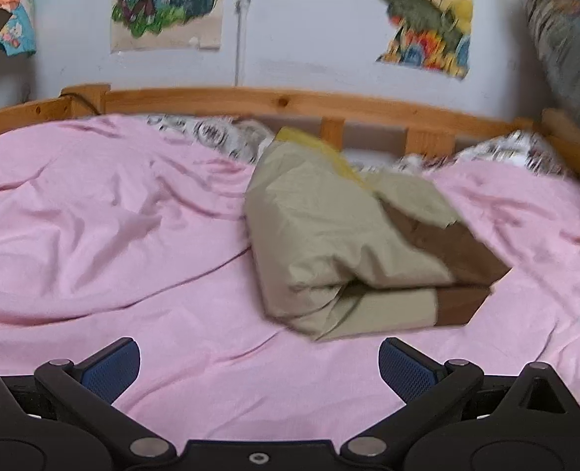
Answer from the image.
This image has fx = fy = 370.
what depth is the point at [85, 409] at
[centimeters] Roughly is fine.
Looks like 6 cm.

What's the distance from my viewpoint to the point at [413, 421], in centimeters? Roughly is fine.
About 7 cm.

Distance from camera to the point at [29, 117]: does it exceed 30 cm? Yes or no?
yes

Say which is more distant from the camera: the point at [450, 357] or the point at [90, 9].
The point at [90, 9], it's more distant.

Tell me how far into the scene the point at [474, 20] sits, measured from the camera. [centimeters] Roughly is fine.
It's roughly 72 cm from the lens.

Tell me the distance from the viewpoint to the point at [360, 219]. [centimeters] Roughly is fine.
It's 39 cm away.

